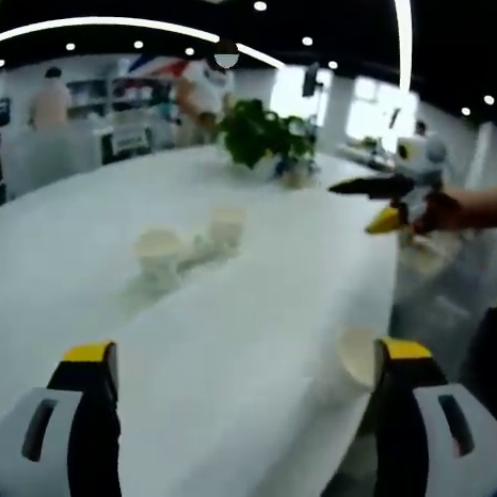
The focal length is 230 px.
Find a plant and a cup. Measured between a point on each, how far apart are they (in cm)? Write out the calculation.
Plant: at (255, 133), depth ≈ 70.0 cm
Cup: at (158, 245), depth ≈ 32.6 cm
Difference across the image ≈ 42.0 cm
Depth difference = 70.0 − 32.6 = 37.4 cm
Distance = √(difference across the image² + depth difference²) = √(42.0² + 37.4²) = 56.2 cm
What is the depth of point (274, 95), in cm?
482.5
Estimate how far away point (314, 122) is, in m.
2.090
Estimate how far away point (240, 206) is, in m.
0.648
